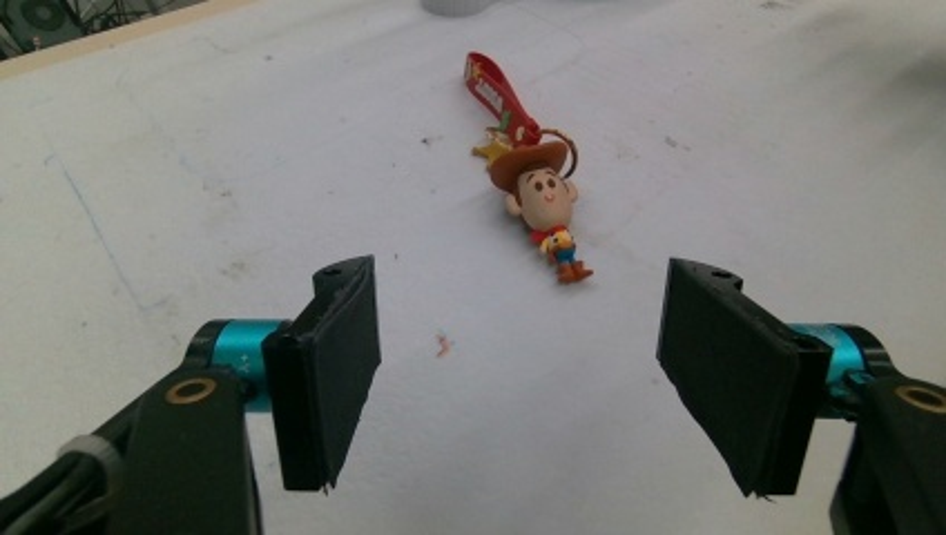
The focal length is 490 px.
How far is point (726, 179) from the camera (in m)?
0.27
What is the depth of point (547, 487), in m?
0.17
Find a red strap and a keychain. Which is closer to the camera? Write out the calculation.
Red strap: at (487, 83), depth ≈ 29.1 cm
Keychain: at (523, 161), depth ≈ 23.2 cm
Comparison: 23.2 < 29.1
Closer to the camera: keychain
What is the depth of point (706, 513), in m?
0.16
